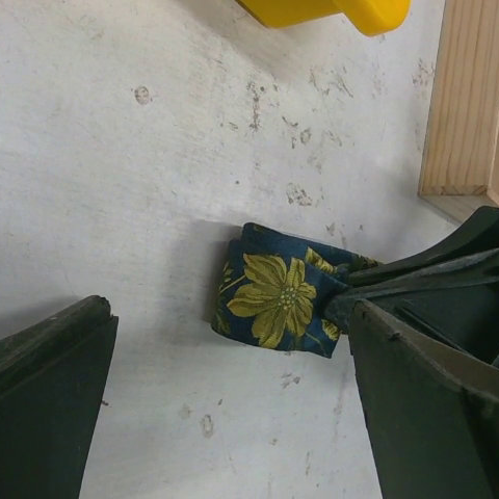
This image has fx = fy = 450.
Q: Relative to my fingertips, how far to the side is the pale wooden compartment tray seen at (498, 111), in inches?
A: right: 7.0in
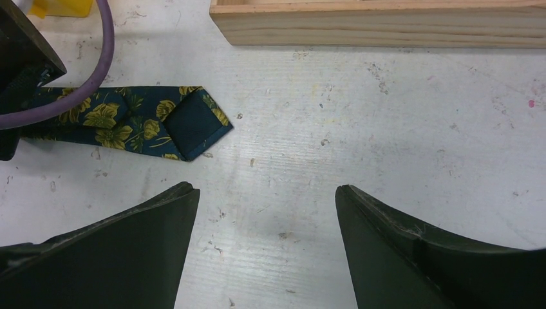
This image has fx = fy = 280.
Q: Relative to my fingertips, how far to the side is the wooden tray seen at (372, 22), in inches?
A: right: 3.0in
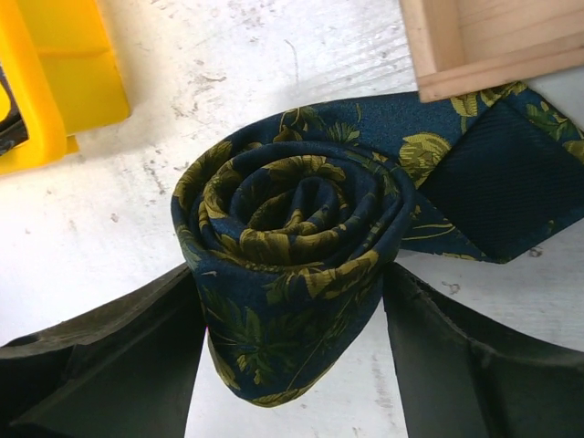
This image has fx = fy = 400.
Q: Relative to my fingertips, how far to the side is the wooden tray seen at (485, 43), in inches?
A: right: 2.5in
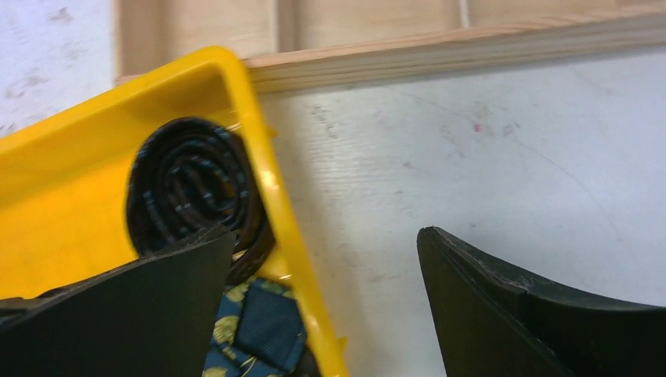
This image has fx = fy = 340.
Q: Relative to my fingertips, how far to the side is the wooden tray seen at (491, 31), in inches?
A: right: 3.6in
